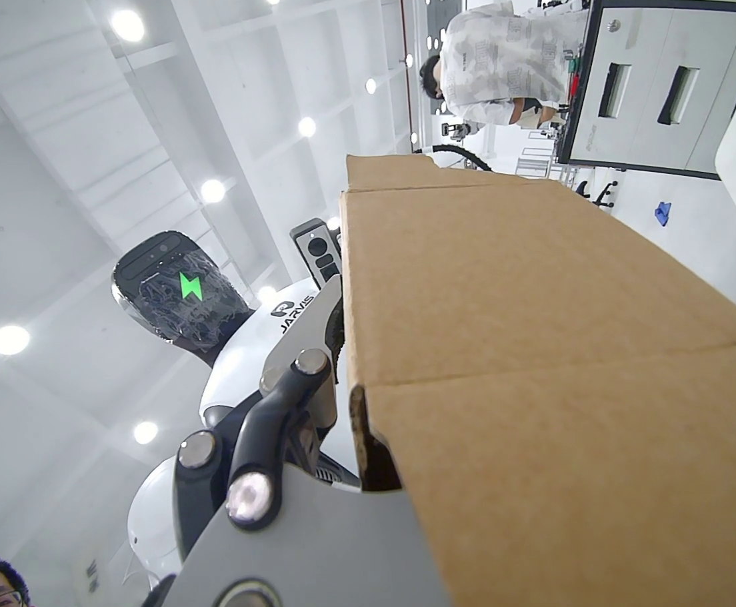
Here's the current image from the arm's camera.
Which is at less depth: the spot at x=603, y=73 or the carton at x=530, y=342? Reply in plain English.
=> Of the spot at x=603, y=73 and the carton at x=530, y=342, the shallower in depth is the carton at x=530, y=342.
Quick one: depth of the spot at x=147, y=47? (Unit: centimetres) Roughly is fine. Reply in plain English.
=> The distance between the lens and the spot at x=147, y=47 is 350 centimeters.
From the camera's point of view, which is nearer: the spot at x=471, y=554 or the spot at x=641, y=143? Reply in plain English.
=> Comparing the spot at x=471, y=554 with the spot at x=641, y=143, the nearer to the camera is the spot at x=471, y=554.
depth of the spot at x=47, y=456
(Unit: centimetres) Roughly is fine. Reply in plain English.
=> The picture puts the spot at x=47, y=456 at a depth of 362 centimeters.
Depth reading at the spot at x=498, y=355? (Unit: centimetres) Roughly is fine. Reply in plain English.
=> Seen from the camera, the spot at x=498, y=355 lies at a depth of 7 centimeters.
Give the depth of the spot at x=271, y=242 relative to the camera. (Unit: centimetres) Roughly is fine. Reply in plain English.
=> Looking through the camera, the spot at x=271, y=242 is about 478 centimeters away.
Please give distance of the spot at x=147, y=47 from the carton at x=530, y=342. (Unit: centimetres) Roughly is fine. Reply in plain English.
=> The segment joining the spot at x=147, y=47 and the carton at x=530, y=342 has a length of 531 centimeters.
